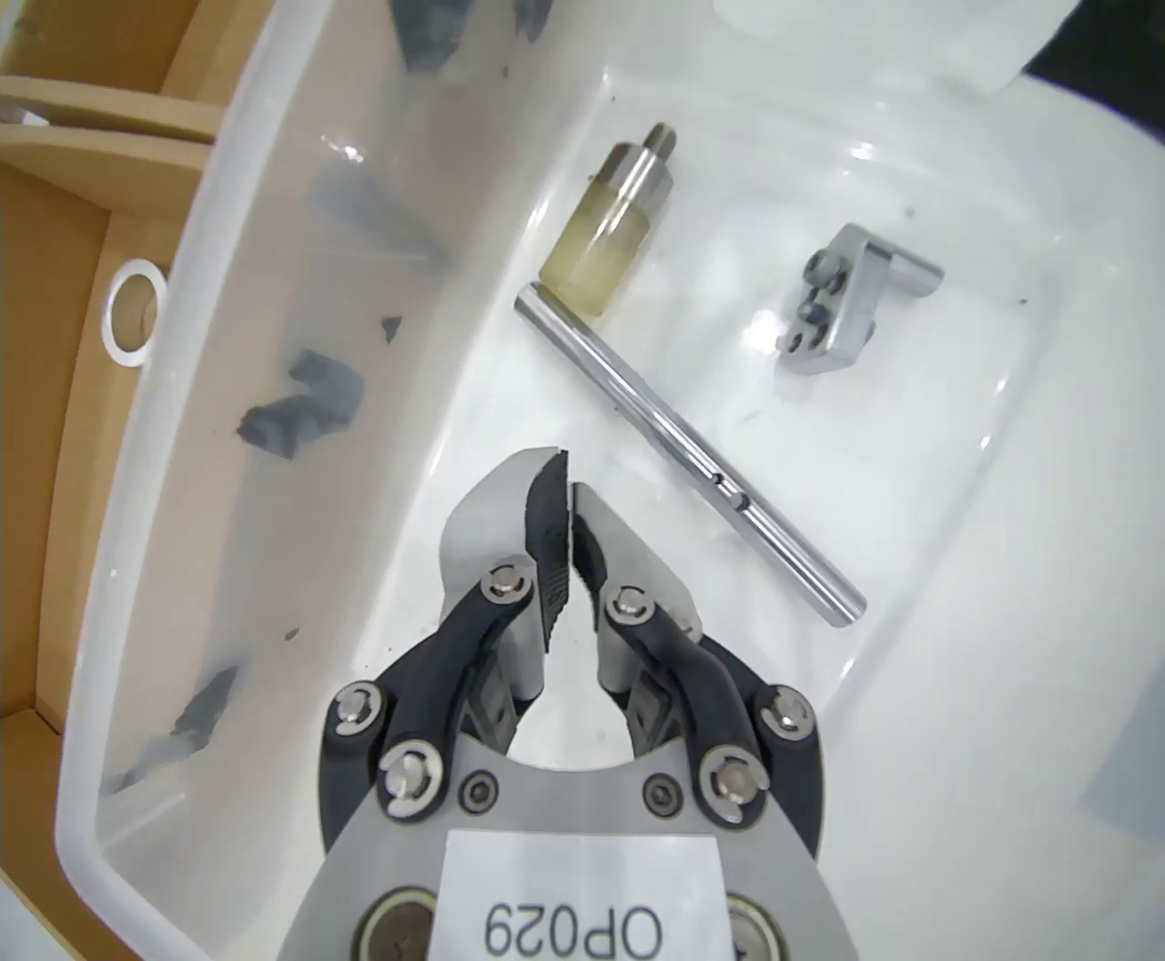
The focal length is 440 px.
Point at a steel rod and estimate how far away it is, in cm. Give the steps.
Position in the image: (683, 454)
Edge pixels: (523, 287), (857, 620)
Size in pixels = √((857 − 523)² + (620 − 287)²) = 472 px
Physical size ≈ 15.6 cm
Depth = focal length × physical size / size in pixels = 440 × 15.6 / 472 = 14.5 cm
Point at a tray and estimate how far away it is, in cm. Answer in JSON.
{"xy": [145, 510], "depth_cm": 8.6}
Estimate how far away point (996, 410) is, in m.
0.131
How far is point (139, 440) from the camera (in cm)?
8.2
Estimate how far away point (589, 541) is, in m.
0.113
